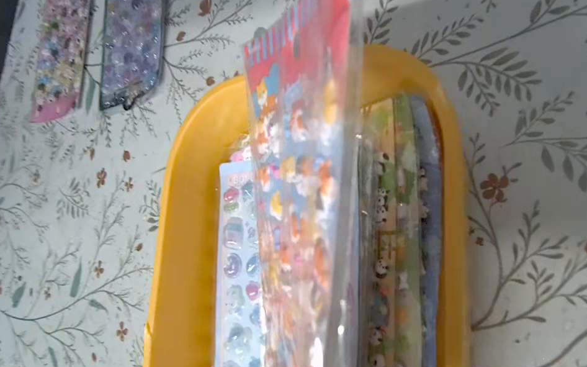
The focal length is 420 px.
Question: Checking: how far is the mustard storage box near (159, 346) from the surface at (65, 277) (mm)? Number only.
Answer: 244

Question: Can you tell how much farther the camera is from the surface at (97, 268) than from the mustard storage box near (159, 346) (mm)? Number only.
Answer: 167

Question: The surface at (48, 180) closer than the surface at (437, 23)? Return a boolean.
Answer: false

